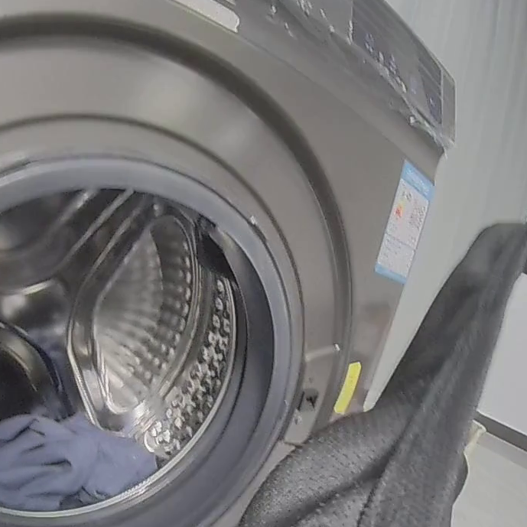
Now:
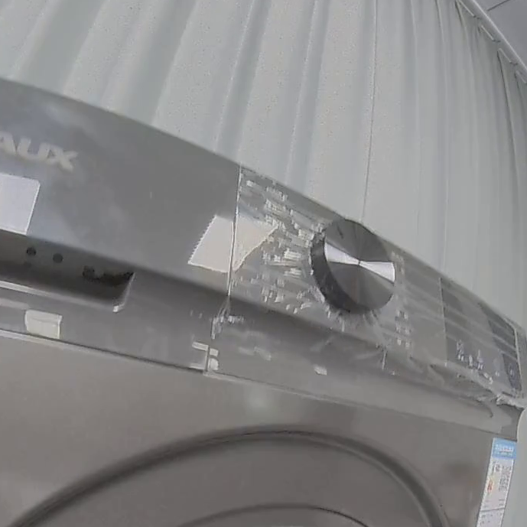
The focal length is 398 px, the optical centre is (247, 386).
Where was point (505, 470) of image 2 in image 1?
[418, 205]
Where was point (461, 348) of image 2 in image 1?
[371, 41]
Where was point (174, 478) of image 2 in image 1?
[32, 64]
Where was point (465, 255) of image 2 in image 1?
hidden
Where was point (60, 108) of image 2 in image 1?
out of view
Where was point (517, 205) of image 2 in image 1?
[491, 49]
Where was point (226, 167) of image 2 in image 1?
out of view
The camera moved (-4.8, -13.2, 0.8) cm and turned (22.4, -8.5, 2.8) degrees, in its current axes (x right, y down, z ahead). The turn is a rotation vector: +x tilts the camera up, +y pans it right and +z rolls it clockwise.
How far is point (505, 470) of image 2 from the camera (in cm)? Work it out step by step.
Same point in image 1: (418, 205)
Lens distortion: too large to triangulate
Estimated depth ≈ 36.8 cm
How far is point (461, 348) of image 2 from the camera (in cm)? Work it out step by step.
Same point in image 1: (371, 41)
Lens distortion: too large to triangulate
Estimated depth ≈ 29.8 cm
